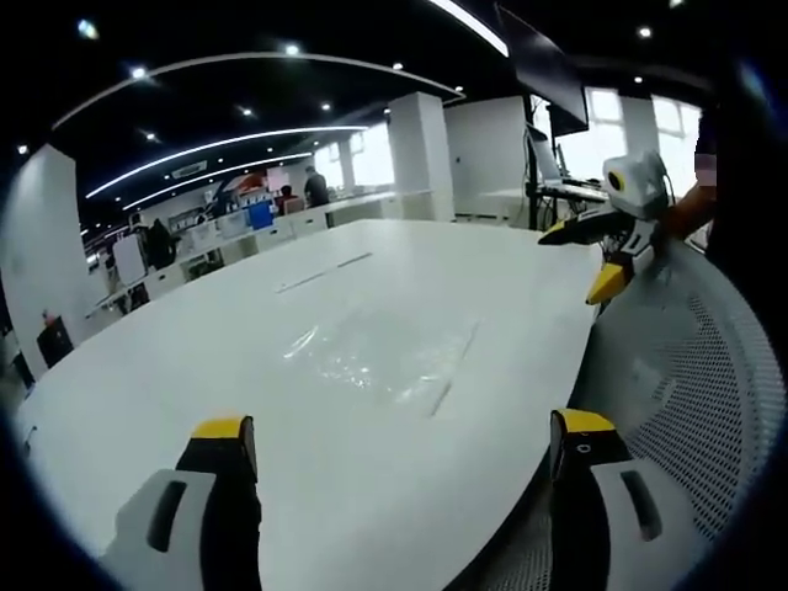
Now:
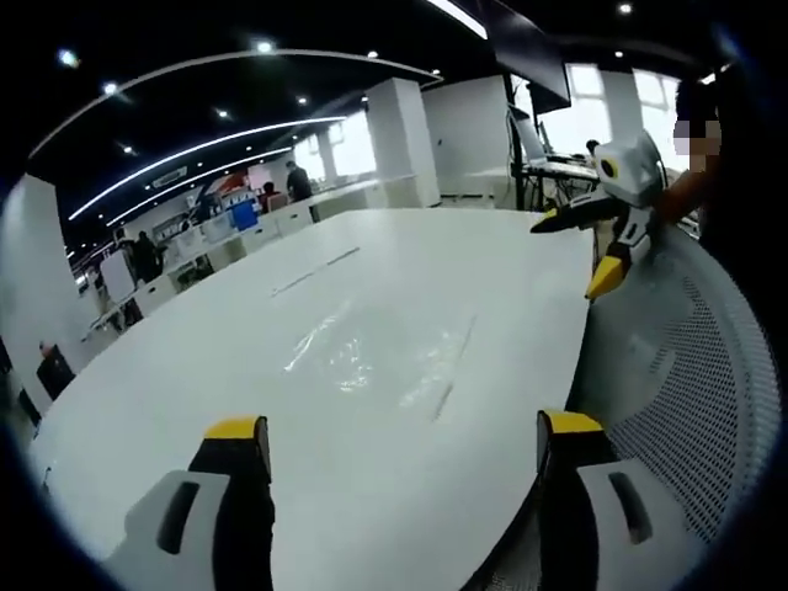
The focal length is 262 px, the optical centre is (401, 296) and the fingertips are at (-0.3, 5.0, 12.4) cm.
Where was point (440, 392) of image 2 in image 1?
[438, 390]
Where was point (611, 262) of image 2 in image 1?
[613, 269]
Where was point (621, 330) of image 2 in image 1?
[624, 349]
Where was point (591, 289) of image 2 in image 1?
[592, 294]
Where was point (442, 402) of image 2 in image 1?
[440, 399]
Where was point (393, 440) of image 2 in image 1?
[387, 434]
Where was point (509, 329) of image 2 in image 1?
[512, 337]
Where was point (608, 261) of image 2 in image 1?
[610, 268]
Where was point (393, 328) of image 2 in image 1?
[397, 328]
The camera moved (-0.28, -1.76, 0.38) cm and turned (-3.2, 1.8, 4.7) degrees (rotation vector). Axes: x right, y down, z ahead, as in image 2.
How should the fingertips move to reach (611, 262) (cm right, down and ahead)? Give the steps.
In image 1: (613, 269)
Lens distortion: too large to triangulate
Depth by eye ~ 16.8 cm
Right of the camera ~ 17.8 cm
Down from the camera ~ -2.9 cm
Offset = (right, down, depth) - fingertips = (17.8, -2.9, 16.8) - (-0.3, 5.0, 12.4) = (18.1, -7.9, 4.4) cm
If I closed now, would that point be between the fingertips? no
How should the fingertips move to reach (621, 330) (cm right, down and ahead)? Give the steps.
In image 1: (624, 349)
Lens distortion: too large to triangulate
Depth by eye ~ 21.6 cm
Right of the camera ~ 24.7 cm
Down from the camera ~ 3.8 cm
Offset = (right, down, depth) - fingertips = (24.7, 3.8, 21.6) - (-0.3, 5.0, 12.4) = (25.0, -1.2, 9.2) cm
If I closed now, would that point be between the fingertips? no
